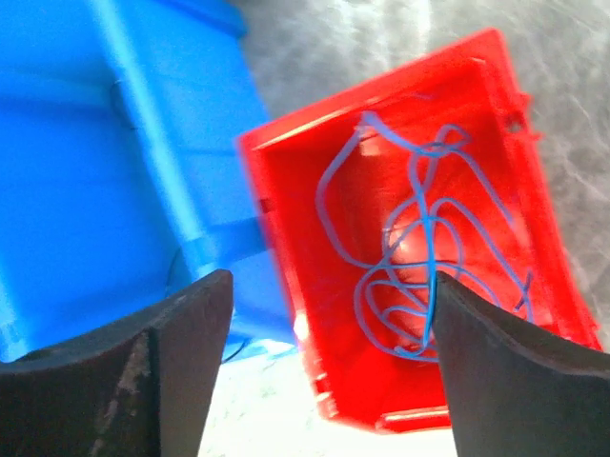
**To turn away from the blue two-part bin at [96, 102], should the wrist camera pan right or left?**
Right.

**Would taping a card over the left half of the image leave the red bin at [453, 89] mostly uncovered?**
Yes.

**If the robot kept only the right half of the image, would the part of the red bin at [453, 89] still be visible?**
Yes.

